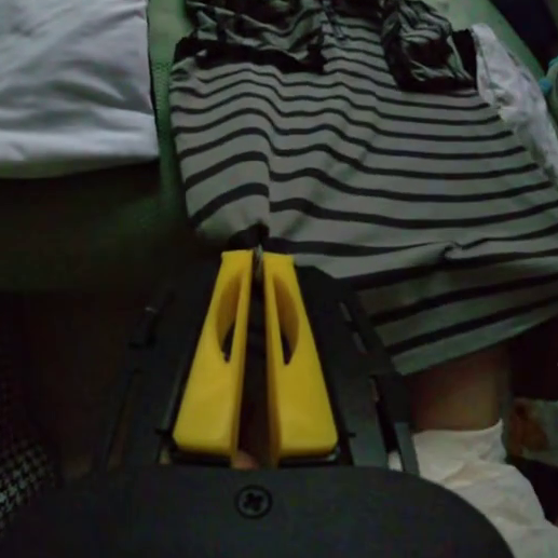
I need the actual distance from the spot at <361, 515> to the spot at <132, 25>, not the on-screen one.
Approximately 0.460 metres

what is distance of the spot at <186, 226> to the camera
Approximately 0.332 metres

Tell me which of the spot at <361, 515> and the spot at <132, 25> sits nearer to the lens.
The spot at <361, 515>

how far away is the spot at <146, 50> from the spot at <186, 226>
Approximately 0.231 metres

